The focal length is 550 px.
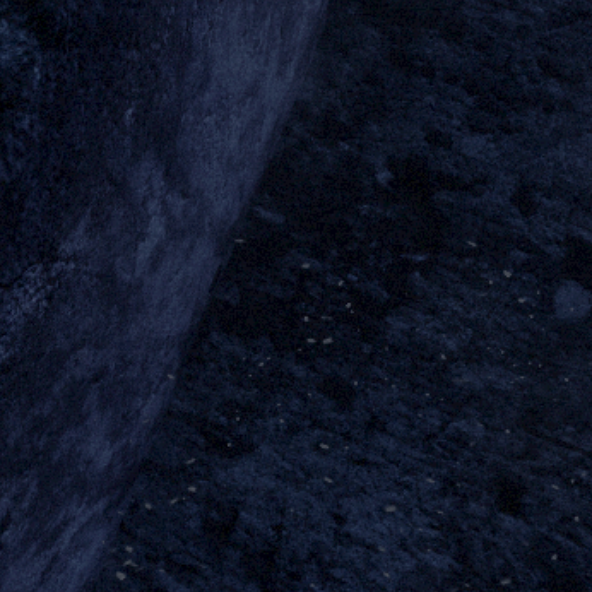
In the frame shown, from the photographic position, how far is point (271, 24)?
2.34 metres

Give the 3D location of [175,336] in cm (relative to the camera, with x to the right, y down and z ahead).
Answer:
(-61, 21, 267)

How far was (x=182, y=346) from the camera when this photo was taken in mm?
2928

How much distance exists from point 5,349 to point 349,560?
2621 millimetres

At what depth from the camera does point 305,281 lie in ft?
11.0

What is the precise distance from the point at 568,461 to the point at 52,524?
2.66 metres

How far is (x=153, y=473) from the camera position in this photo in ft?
10.3

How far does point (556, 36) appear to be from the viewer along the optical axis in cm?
363

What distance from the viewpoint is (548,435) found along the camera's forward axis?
314 cm

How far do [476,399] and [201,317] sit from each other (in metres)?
1.66

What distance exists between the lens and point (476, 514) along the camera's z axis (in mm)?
3143

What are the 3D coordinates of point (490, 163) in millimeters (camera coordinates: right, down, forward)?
(1098, -729, 3499)

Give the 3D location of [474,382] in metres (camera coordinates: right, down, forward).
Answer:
(1.02, 0.53, 3.28)

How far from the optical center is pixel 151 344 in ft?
7.46

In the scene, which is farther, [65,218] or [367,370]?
[367,370]

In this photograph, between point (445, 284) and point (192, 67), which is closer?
point (192, 67)

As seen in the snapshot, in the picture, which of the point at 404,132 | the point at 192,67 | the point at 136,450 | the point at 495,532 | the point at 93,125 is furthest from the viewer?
the point at 404,132

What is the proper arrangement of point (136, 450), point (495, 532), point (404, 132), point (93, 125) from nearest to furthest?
point (93, 125)
point (136, 450)
point (495, 532)
point (404, 132)

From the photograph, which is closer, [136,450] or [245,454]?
[136,450]

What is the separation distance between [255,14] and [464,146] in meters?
1.82

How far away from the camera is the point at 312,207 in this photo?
3433 mm

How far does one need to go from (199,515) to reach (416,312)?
1.77 meters

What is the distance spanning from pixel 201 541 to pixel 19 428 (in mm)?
2125
